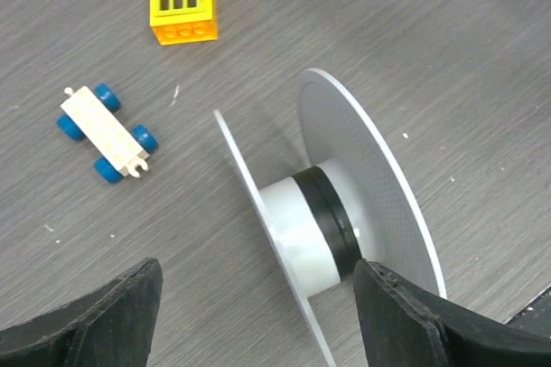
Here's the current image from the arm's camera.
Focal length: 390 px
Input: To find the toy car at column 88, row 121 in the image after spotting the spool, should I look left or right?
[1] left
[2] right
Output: 1
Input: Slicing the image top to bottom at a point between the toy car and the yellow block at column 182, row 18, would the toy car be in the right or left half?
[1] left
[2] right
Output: 1
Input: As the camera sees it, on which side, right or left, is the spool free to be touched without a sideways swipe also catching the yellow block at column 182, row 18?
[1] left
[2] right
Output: 2
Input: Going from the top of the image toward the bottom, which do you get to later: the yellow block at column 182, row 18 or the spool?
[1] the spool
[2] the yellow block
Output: 1
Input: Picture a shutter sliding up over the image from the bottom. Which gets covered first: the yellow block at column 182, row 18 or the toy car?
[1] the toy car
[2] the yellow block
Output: 1
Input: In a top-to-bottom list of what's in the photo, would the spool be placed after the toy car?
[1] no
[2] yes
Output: 2
